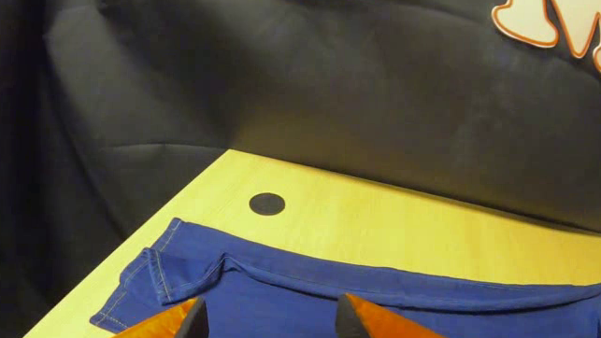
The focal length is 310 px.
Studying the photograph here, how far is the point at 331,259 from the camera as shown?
379 mm

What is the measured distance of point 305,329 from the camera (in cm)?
27.5

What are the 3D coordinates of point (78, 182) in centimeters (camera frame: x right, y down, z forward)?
(-53.1, 3.1, 57.3)

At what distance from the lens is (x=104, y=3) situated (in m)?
0.406

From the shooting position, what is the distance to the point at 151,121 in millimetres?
567

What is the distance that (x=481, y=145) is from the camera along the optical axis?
0.396 meters

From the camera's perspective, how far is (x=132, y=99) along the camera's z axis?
53.5 centimetres

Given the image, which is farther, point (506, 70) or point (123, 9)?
point (123, 9)

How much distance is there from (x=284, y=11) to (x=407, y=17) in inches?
6.78

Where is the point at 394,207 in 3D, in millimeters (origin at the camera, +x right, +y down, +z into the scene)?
(158, 71, 475)

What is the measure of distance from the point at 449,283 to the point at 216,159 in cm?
50.2

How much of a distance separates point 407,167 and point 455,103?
148 millimetres

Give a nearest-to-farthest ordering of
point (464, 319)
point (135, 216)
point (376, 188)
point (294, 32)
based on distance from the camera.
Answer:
1. point (464, 319)
2. point (294, 32)
3. point (376, 188)
4. point (135, 216)

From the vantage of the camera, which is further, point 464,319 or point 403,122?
point 403,122

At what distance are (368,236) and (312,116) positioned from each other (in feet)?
0.757

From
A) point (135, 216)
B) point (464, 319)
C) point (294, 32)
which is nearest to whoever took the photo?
point (464, 319)

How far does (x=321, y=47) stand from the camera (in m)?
0.396

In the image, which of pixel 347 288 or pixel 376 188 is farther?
pixel 376 188

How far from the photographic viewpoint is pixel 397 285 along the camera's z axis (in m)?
0.321

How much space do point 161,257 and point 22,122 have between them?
470 millimetres

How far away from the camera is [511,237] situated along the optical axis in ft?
1.348

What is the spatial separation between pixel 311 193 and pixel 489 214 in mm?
333

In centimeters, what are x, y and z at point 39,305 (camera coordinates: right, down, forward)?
(-62.2, 37.5, 43.9)
